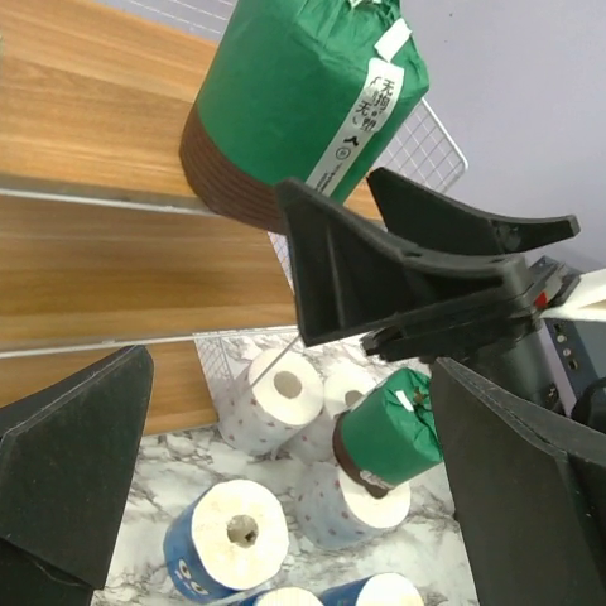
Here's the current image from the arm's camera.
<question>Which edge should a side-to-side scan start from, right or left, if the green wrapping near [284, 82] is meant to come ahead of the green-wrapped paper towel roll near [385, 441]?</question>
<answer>Left.</answer>
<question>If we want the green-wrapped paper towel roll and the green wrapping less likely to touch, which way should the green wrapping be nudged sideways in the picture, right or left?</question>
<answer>Left.</answer>
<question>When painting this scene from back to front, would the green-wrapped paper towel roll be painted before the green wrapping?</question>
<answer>Yes.</answer>
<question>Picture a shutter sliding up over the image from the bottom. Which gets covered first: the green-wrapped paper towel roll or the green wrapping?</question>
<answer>The green-wrapped paper towel roll.</answer>
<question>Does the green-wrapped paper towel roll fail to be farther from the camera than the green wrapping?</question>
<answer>No.</answer>
